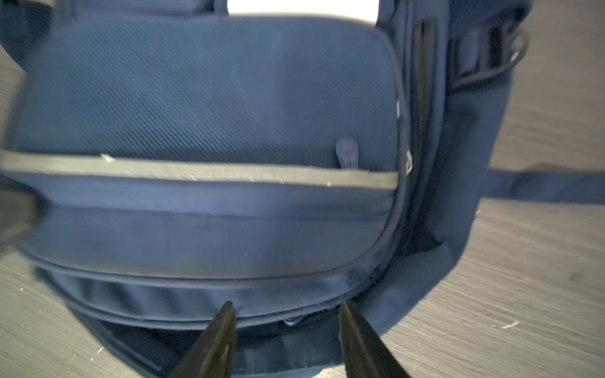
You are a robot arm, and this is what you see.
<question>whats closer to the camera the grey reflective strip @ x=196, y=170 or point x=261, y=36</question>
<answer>grey reflective strip @ x=196, y=170</answer>
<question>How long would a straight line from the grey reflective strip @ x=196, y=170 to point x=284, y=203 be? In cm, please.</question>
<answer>5.1</answer>
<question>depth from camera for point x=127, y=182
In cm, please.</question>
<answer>11.4</answer>
